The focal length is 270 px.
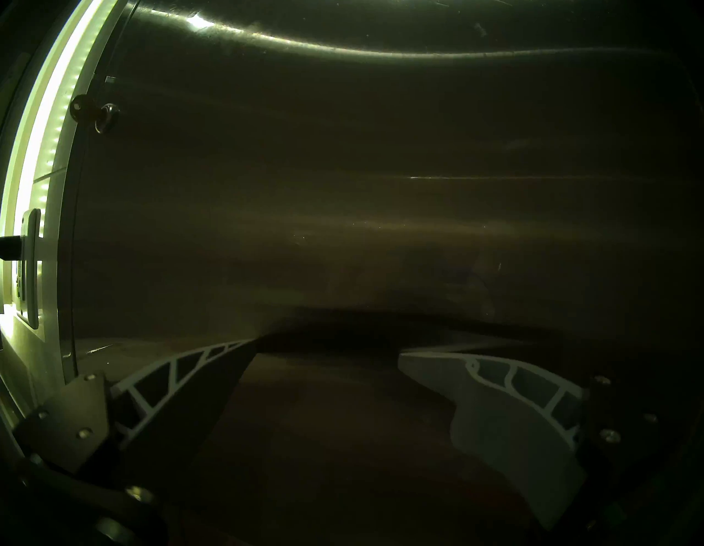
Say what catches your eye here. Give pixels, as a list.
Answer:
- key (82, 107)

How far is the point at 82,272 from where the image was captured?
0.144 meters

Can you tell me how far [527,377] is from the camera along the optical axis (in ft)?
0.245

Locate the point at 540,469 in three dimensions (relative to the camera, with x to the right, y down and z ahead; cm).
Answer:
(4.9, 5.1, 5.5)

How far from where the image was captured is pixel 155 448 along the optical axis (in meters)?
0.059

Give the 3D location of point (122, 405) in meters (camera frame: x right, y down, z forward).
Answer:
(-0.057, 0.034, 0.057)

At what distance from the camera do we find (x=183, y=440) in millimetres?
69

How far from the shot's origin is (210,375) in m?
0.084

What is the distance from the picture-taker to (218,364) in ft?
0.287

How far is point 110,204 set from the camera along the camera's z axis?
0.152 m

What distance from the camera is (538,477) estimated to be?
5.5 cm
